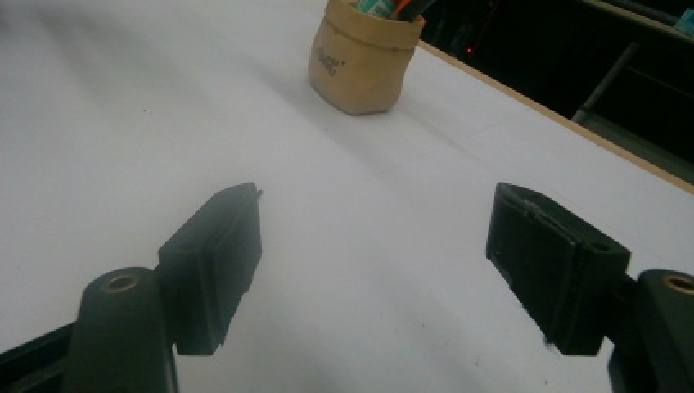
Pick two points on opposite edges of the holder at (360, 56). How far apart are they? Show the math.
True span: about 7.8 cm
Edges: (312, 43), (405, 71)
Apparent span = sqrt((405 - 312)^2 + (71 - 43)^2) = 97 px
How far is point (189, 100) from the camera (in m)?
0.250
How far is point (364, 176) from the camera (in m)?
0.234
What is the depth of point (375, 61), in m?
0.263
